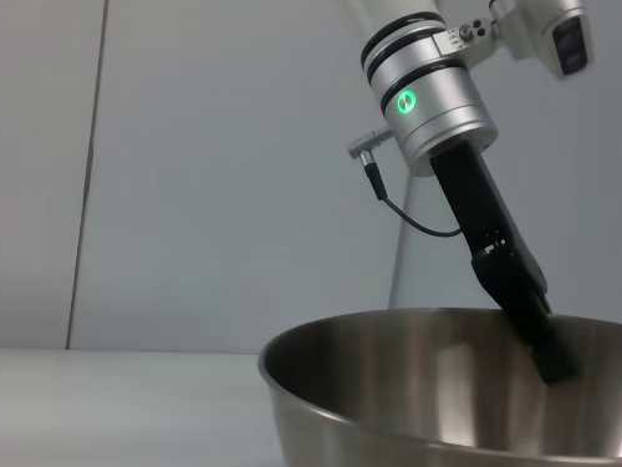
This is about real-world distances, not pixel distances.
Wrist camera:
How far from pixel (x=122, y=123) is pixel (x=146, y=305)?
Answer:
About 7.4 inches
From the camera, how far is pixel (x=1, y=118)?
Answer:
About 27.6 inches
Check: pixel (x=146, y=305) nearer than 39 inches to camera?
Answer:
Yes
distance from camera to pixel (x=187, y=35)?
Answer:
About 29.8 inches
